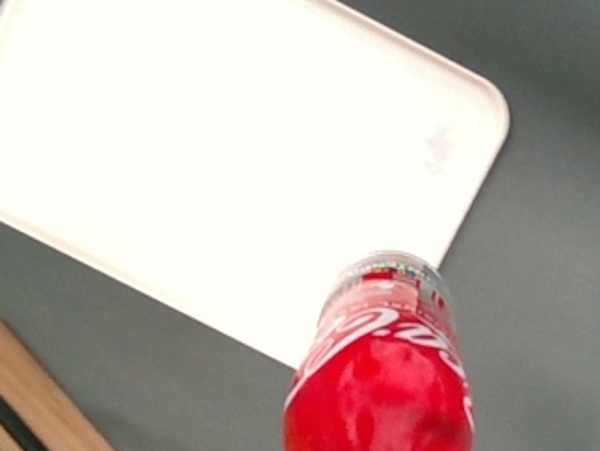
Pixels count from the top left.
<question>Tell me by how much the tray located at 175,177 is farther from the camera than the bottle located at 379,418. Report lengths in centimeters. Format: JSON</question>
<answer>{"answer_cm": 43.6}</answer>
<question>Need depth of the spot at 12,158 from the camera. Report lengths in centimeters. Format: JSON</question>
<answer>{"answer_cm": 59.8}</answer>
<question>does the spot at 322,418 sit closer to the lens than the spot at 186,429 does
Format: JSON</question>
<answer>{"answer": true}</answer>
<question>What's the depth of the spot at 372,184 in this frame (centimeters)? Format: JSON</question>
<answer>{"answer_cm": 56.2}</answer>
